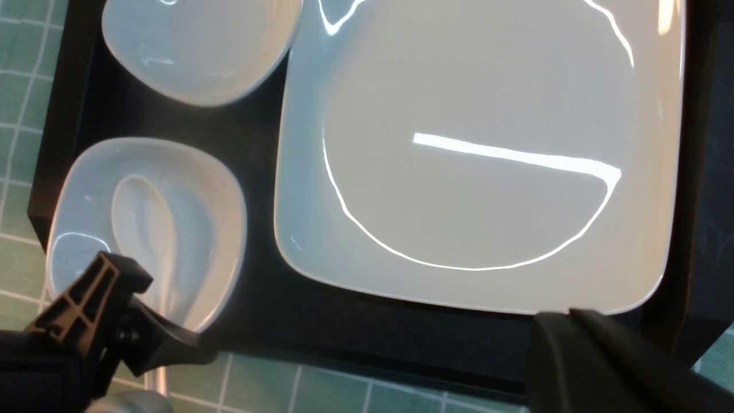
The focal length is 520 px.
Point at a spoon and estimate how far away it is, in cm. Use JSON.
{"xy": [143, 223], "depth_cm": 34.1}
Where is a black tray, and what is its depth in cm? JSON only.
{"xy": [367, 326], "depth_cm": 33.3}
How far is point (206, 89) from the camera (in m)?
0.34
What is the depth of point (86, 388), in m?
0.23
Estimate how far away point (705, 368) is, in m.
0.31
